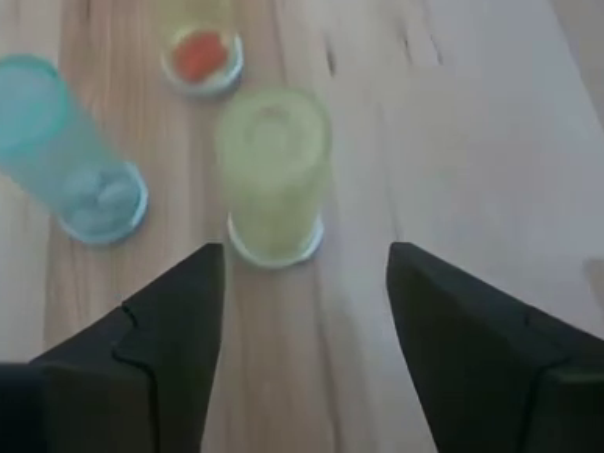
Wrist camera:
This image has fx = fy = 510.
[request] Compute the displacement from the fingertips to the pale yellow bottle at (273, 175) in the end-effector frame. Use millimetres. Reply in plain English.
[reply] Looks like 8 millimetres to the left, 22 millimetres up and 7 millimetres back.
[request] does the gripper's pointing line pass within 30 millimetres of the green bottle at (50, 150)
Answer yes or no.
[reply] no
